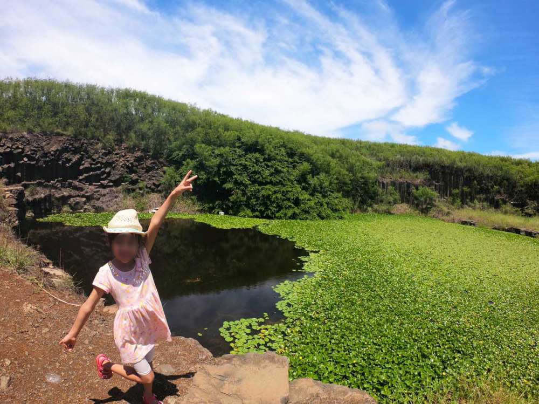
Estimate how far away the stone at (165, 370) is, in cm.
320.5
